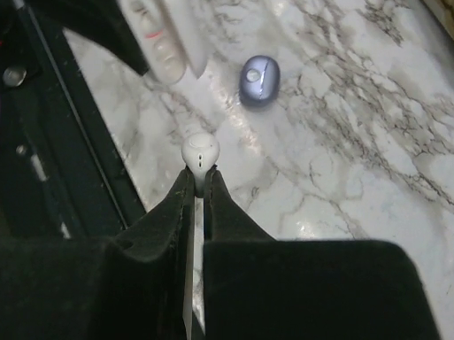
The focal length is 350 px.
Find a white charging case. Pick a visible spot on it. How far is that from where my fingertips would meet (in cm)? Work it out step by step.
Where the fingertips would meet: pixel (202, 175), depth ≈ 14.9 cm
White charging case: pixel (154, 5), depth ≈ 18.7 cm
Ahead = object depth − fingertip depth = 18.7 − 14.9 = 3.8 cm
Right of the fingertips ≈ -2.7 cm
Down from the fingertips ≈ -8.6 cm
Straight-line distance = √(ahead² + right² + down²) = √(3.8² + (-2.7)² + (-8.6)²) = 9.8 cm
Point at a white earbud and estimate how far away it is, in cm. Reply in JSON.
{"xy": [201, 147], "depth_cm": 13.9}
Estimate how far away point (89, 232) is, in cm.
40.9
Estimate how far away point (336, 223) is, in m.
0.395
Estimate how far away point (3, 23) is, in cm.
45.7
